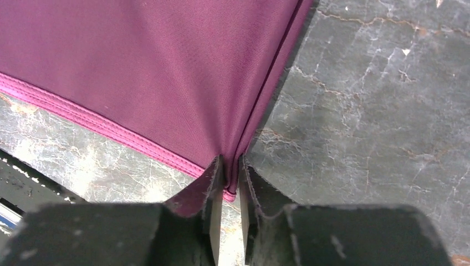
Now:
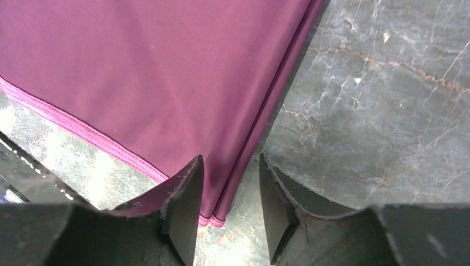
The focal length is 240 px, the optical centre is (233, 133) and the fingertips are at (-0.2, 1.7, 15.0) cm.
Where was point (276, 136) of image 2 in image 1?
[315, 119]
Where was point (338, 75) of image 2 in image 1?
[384, 47]
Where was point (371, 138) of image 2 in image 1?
[420, 113]
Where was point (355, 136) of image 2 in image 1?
[403, 112]
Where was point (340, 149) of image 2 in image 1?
[386, 127]
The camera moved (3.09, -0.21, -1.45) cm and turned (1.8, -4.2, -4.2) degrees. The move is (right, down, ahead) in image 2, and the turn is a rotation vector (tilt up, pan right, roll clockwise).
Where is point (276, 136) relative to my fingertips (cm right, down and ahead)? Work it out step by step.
Match in image 1: (315, 119)
Lens distortion: small
Corrected for the turn = (315, 119) rotated by (-1.8, 4.2, 4.2) degrees = (336, 133)
Shift in x = 336 − 276 = 60 px
Pixels from centre = 336 − 233 = 103 px
Depth = (focal length × move right − pixels from centre × move ahead) ÷ shift = (240 × 3.09 − 103 × (-1.45)) ÷ 60 = (741.6 − (-149.35)) ÷ 60 = 890.95 ÷ 60 = 14.8 cm
Right of the camera = (x − centre x) × depth ÷ focal length = (276 − 233) × 14.8 ÷ 240 = 2.7 cm
Down from the camera = (y − centre y) × depth ÷ focal length = (136 − 133) × 14.8 ÷ 240 = 0.2 cm
Offset = (right, down, depth) − fingertips = (2.7, 0.2, 14.8) − (-0.2, 1.7, 15.0) = (2.9, -1.5, -0.2) cm
If I closed now, would that point be between the fingertips? maybe
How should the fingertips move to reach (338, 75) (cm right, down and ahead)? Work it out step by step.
Match in image 1: (384, 47)
Lens distortion: small
Corrected for the turn = (384, 47) rotated by (-1.8, 4.2, 4.2) degrees = (414, 64)
Shift in x = 414 − 338 = 76 px
Pixels from centre = 414 − 233 = 181 px
Depth = (focal length × move right − pixels from centre × move ahead) ÷ shift = (240 × 3.09 − 181 × (-1.45)) ÷ 76 = (741.6 − (-262.45)) ÷ 76 = 1004.05 ÷ 76 = 13.2 cm
Right of the camera = (x − centre x) × depth ÷ focal length = (338 − 233) × 13.2 ÷ 240 = 5.8 cm
Down from the camera = (y − centre y) × depth ÷ focal length = (75 − 133) × 13.2 ÷ 240 = -3.2 cm
Offset = (right, down, depth) − fingertips = (5.8, -3.2, 13.2) − (-0.2, 1.7, 15.0) = (6.0, -4.9, -1.8) cm
If I closed now, would that point be between the fingertips? no
